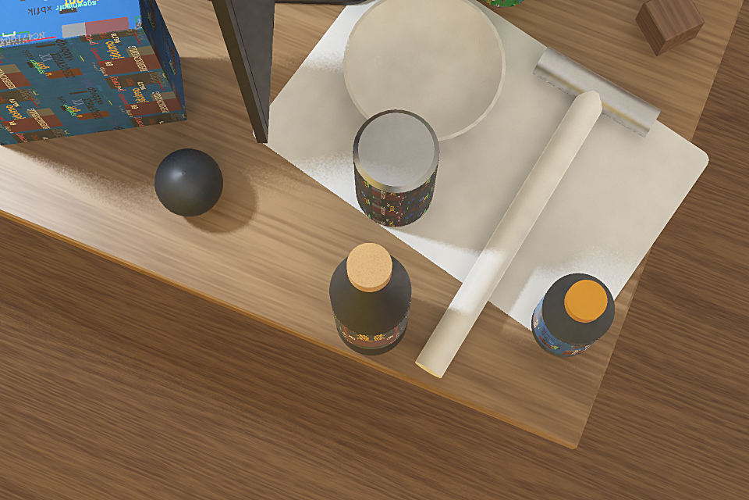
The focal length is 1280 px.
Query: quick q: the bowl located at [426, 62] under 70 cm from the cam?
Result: no
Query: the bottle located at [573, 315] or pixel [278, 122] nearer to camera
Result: The bottle located at [573, 315] is closer to the camera.
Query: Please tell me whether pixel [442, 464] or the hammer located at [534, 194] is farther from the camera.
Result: Pixel [442, 464] is the farther one.
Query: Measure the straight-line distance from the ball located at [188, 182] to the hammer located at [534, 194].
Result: approx 28.5 cm
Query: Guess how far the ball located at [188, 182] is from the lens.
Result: Looks like 103.2 cm.
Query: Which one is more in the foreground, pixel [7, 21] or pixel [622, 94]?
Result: That would be pixel [7, 21].
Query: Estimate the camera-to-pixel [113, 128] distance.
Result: Approximately 109.4 cm.
